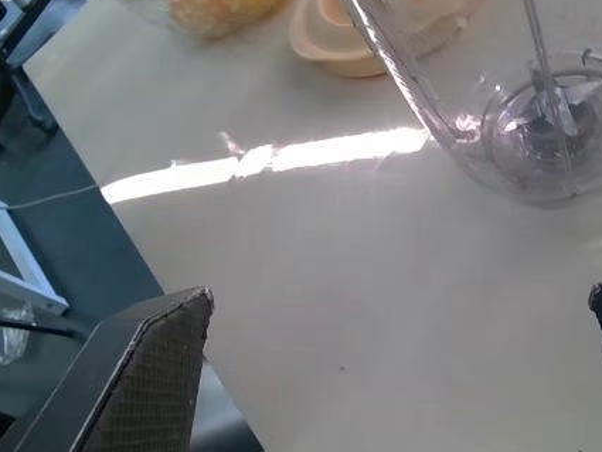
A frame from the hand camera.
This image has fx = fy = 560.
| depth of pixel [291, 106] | 16 in. |
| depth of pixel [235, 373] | 12 in. |
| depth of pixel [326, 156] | 14 in. |
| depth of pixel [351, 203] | 13 in. |
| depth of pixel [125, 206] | 18 in. |
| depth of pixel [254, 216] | 14 in. |
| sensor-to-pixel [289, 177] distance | 15 in. |
